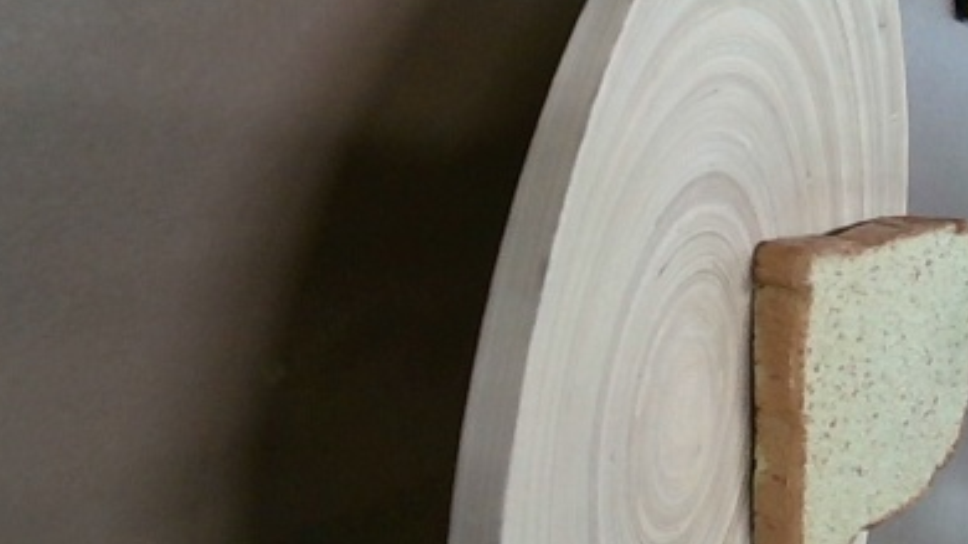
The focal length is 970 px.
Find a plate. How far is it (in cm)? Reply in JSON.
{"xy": [711, 197], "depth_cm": 24.6}
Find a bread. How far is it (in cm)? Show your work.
Position in the image: (874, 396)
Opposite edges: (866, 222), (866, 527)
Size in the image = 527 - 222 = 305 px
Physical size ≈ 10.4 cm
Depth = focal length × physical size / size in the image = 970 × 10.4 / 305 = 33.1 cm
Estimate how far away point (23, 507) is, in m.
0.120
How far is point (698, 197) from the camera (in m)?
0.238
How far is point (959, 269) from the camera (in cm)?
35.4
